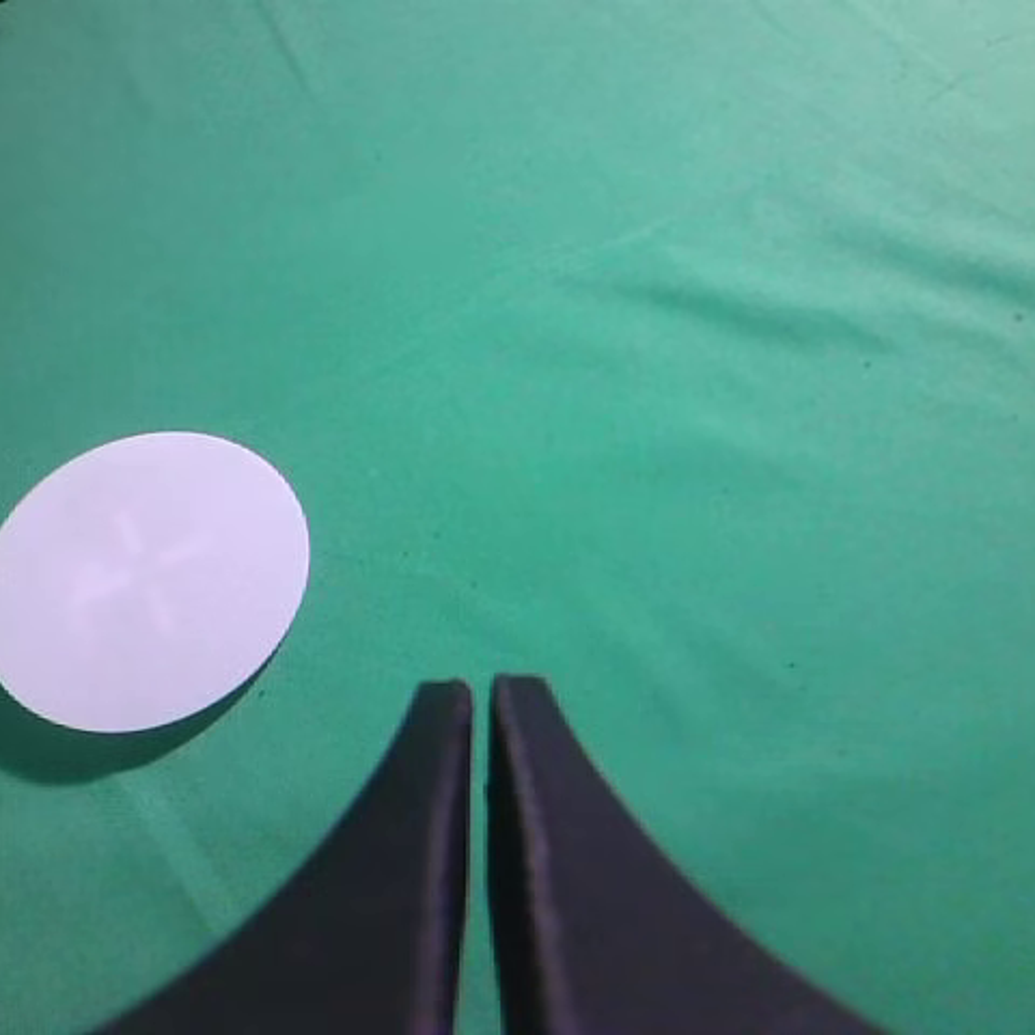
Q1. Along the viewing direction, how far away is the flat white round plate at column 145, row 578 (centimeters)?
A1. 38.2 cm

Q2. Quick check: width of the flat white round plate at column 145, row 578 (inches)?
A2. 4.7 in

